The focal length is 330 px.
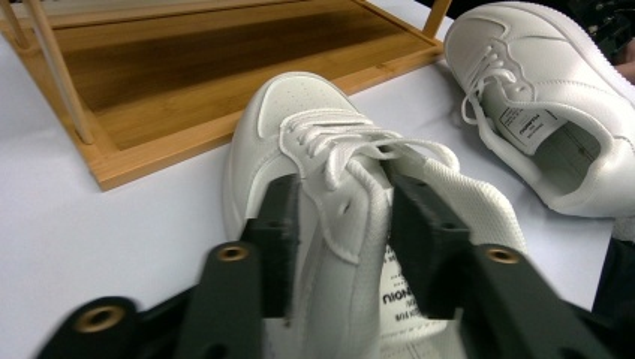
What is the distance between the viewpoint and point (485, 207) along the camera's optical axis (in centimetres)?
9.4

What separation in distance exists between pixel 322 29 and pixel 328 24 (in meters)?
0.02

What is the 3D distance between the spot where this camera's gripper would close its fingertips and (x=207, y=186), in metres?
0.14

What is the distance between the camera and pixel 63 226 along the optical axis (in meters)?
0.18

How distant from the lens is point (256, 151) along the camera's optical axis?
180 mm

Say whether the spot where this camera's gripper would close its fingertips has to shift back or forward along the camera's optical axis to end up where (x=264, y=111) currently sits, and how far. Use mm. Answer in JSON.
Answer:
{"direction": "forward", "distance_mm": 86}

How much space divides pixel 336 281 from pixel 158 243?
14.3cm

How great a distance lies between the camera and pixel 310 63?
1.179 ft

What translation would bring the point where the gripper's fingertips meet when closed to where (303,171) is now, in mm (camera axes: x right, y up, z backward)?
(-16, 11, -25)

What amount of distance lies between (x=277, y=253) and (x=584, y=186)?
0.847ft

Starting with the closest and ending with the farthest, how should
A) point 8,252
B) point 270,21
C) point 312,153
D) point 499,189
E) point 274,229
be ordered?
point 274,229, point 312,153, point 8,252, point 499,189, point 270,21

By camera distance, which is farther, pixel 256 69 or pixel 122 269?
pixel 256 69

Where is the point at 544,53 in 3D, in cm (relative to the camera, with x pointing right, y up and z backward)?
(19.9, 11.1, -28.3)

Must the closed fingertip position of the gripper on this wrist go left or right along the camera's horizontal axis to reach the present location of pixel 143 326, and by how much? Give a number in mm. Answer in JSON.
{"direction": "left", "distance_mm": 41}

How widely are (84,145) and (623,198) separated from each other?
1.220ft

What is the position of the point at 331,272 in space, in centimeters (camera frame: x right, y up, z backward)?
(0.4, -2.5, -8.7)

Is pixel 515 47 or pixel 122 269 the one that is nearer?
pixel 122 269

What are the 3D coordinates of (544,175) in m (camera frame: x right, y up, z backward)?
(0.200, 0.004, -0.284)

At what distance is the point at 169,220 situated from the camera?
0.20 metres

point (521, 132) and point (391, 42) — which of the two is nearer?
point (521, 132)

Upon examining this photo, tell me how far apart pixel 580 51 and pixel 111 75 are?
0.41 meters

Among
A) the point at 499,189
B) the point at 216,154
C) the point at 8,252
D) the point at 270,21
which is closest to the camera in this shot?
the point at 8,252

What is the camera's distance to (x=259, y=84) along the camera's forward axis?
312mm

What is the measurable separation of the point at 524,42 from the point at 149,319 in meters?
0.36

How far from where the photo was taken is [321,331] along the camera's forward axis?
88 millimetres

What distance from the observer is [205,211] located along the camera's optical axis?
0.21 meters

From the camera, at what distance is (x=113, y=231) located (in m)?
0.19
